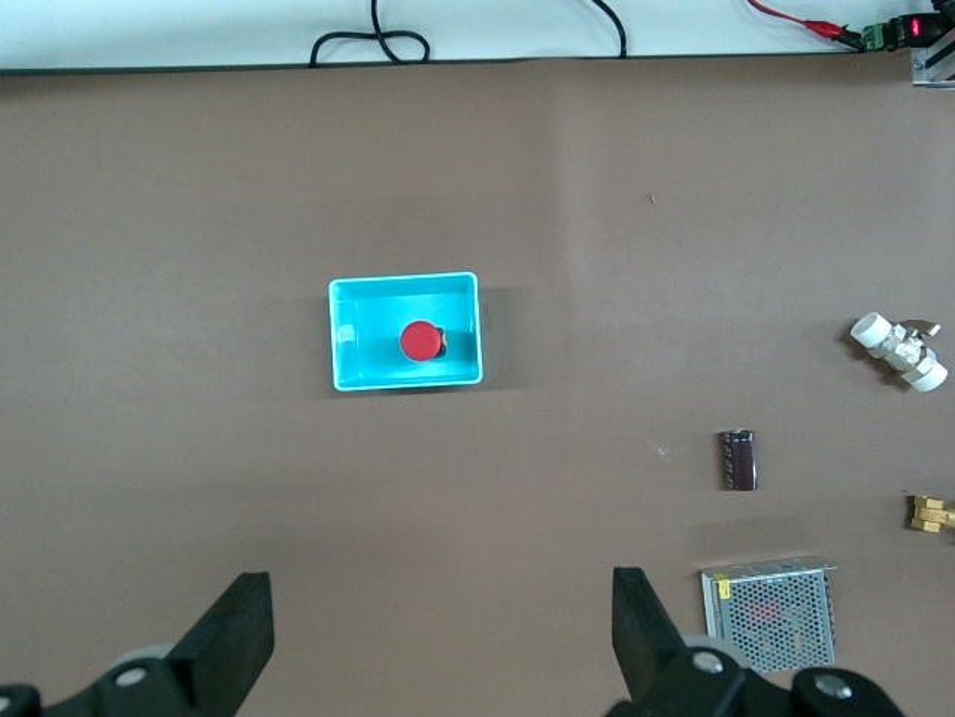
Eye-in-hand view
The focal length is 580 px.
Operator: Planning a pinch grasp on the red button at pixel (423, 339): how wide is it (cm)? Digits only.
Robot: 4.1
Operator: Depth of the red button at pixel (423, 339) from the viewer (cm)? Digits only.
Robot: 55.0
